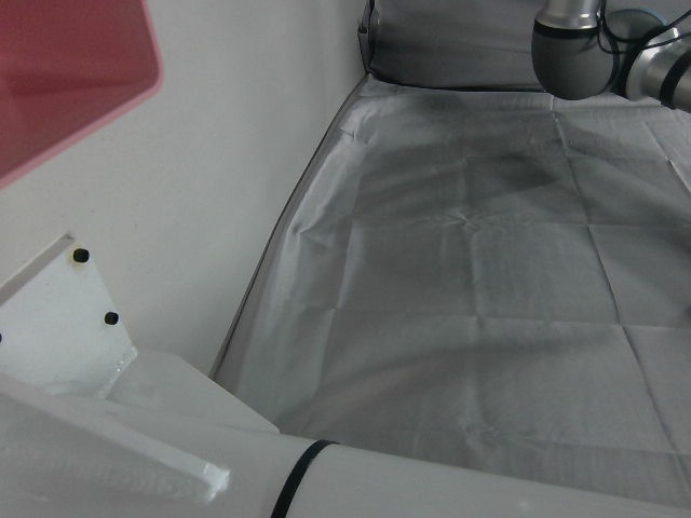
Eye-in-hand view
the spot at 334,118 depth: 0.99 m
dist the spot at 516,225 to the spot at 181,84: 0.52 m
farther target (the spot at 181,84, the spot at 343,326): the spot at 343,326
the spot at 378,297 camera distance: 0.67 m
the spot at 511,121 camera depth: 1.06 m
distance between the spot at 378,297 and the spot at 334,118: 0.47 m
